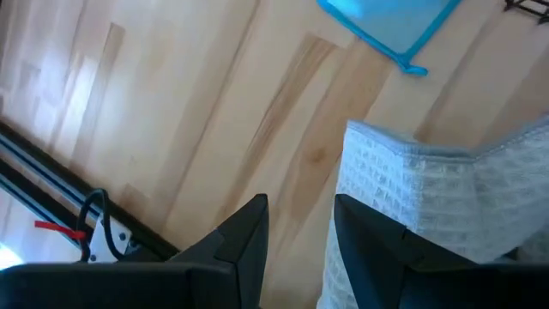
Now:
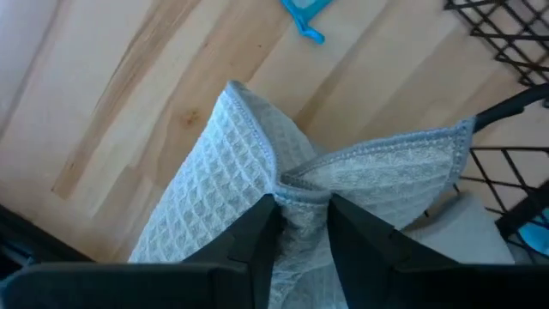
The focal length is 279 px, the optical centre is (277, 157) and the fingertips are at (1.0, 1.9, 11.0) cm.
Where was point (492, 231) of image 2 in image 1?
out of view
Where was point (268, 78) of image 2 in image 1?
[381, 112]
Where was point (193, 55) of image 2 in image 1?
[317, 105]
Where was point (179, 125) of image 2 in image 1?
[309, 165]
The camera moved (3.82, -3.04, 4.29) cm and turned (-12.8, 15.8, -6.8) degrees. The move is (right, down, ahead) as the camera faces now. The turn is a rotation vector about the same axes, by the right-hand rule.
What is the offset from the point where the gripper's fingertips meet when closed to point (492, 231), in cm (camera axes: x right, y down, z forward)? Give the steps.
Same point in image 1: out of view, so can't triangulate
Depth by eye ~ 22.3 cm
Right of the camera ~ 17.5 cm
Down from the camera ~ 6.0 cm
Offset = (right, down, depth) - fingertips = (17.5, 6.0, 22.3) - (1.0, 1.9, 11.0) = (16.5, 4.1, 11.3) cm
Between the fingers? no
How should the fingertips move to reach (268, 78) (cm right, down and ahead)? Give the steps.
Same point in image 1: (381, 112)
Lens distortion: small
Corrected for the turn = (381, 112) rotated by (12.8, -15.8, 6.8) degrees = (311, 58)
Shift in x = 311 - 268 = 43 px
Pixels from centre = 311 - 277 = 34 px
Depth = (focal length * move right - pixels from centre * move ahead) / shift = (279 * 3.82 - 34 * 4.29) / 43 = (1065.78 - 145.86) / 43 = 919.92 / 43 = 21.4 cm
Right of the camera = (x - centre x) * depth / focal length = (268 - 277) * 21.4 / 279 = -0.7 cm
Down from the camera = (y - centre y) * depth / focal length = (78 - 157) * 21.4 / 279 = -6.1 cm
Offset = (right, down, depth) - fingertips = (-0.7, -6.1, 21.4) - (1.0, 1.9, 11.0) = (-1.7, -8.0, 10.4) cm
Between the fingers? no
